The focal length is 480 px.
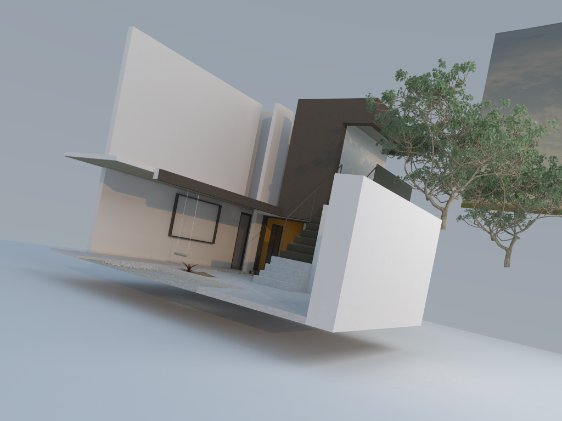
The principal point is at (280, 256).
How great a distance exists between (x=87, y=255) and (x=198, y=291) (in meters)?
4.11

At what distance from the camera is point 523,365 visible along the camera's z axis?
12073 mm

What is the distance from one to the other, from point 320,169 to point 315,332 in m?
5.77

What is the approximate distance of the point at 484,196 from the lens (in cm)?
1791

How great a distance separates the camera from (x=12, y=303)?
7880 millimetres

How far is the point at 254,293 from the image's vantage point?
9427 millimetres

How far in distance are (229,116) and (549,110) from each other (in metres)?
15.5

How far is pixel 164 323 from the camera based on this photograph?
8.68 m

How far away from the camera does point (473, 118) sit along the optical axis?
38.3ft

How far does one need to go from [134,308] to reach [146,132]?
5.68m

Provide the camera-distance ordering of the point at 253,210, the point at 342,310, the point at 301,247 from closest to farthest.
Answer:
the point at 342,310
the point at 301,247
the point at 253,210

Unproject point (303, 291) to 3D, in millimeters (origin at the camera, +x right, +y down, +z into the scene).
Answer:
(548, 867, 11948)

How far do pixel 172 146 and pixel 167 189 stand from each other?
125 cm

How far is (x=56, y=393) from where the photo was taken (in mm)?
4457

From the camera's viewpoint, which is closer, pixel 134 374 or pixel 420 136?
pixel 134 374

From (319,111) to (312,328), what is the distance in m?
7.07

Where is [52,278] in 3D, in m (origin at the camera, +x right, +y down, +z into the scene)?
(-5.38, 0.52, 11.40)

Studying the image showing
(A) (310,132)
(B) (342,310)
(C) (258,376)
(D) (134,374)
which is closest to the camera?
(D) (134,374)

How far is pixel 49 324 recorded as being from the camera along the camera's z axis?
6988 millimetres

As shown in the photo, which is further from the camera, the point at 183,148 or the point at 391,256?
the point at 183,148

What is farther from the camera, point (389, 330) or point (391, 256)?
point (389, 330)

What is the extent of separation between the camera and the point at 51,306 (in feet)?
26.9

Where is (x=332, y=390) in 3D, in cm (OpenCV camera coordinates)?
(68, 177, 642)
